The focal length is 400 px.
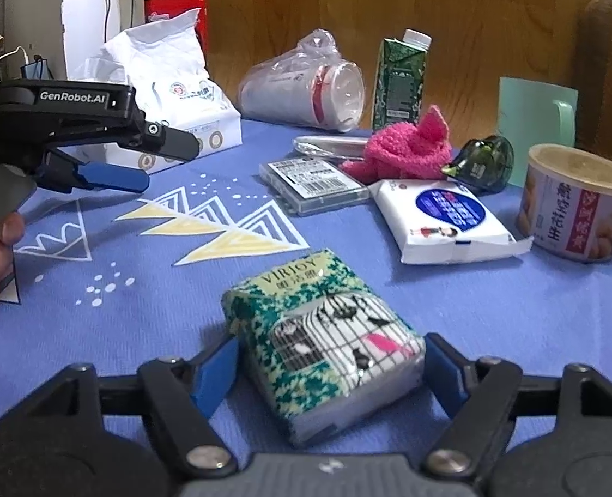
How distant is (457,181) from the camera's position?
0.28m

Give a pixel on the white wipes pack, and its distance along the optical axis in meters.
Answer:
(444,218), 0.230 meters

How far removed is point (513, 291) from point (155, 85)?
1.111ft

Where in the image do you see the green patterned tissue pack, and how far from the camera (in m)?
[322,338], 0.121 m

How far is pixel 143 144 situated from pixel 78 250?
86 millimetres

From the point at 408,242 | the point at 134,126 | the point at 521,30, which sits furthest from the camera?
the point at 521,30

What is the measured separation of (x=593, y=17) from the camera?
0.31m

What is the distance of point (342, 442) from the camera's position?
12.1 cm

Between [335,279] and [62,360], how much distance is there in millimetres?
128

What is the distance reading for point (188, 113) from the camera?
34.5 cm

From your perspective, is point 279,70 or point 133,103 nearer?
point 133,103

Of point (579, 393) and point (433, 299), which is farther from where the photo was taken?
point (433, 299)

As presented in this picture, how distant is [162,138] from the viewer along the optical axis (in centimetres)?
20.7

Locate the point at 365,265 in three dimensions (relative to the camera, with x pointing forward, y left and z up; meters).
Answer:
(0.217, -0.032, -0.009)

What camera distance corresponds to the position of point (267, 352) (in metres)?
0.12

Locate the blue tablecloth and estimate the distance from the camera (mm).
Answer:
(120, 330), 173 mm

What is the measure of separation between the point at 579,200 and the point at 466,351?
4.94 inches

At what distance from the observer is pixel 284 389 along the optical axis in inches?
4.58

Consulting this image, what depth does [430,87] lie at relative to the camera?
0.47 metres

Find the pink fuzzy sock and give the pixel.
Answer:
[404,149]

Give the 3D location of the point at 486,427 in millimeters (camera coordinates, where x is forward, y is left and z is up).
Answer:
(64, -33, -33)
